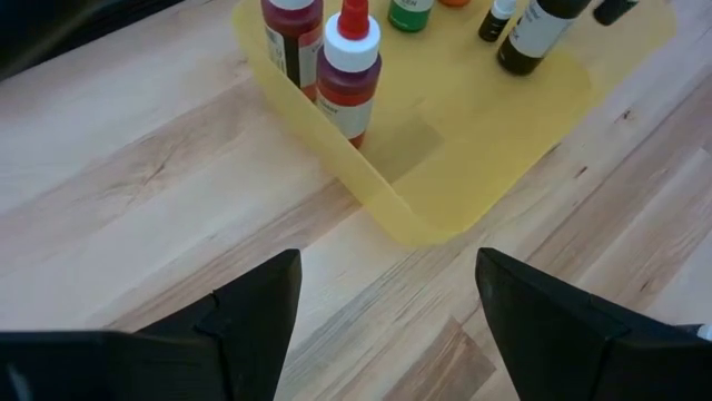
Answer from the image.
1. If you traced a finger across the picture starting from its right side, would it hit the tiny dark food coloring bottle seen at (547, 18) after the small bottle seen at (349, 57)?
no
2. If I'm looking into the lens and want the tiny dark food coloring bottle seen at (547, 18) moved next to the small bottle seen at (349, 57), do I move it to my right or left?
right
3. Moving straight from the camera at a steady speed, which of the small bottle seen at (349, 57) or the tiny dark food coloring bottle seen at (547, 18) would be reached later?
the tiny dark food coloring bottle
